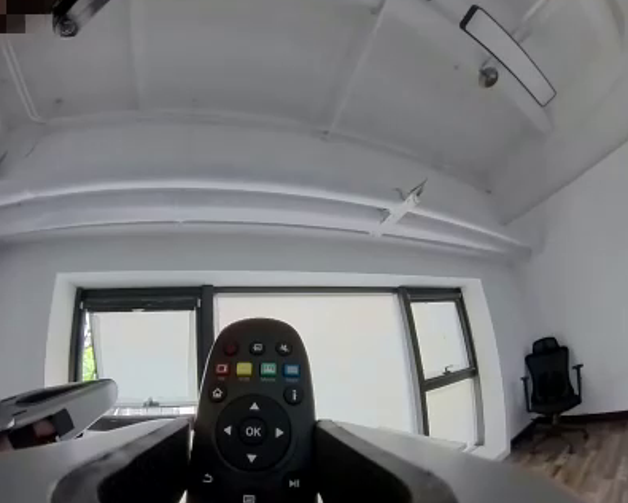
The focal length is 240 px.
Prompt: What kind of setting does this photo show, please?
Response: An indoor room with white walls

Prompt: Pick the nearer of the surface at (403, 255) and the surface at (186, 260).
Response: The surface at (186, 260).

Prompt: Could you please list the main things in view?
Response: Remote control, gripper, windows, office chair, ceiling light, pipes

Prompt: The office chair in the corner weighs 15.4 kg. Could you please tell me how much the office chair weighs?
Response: 15.4 kg

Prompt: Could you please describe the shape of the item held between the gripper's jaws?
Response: It is long and slim with a rounded top end.

Prompt: Can you tell how far the remote control located at (247, 471) is from the camera?
Response: Approximately 0.07 m.

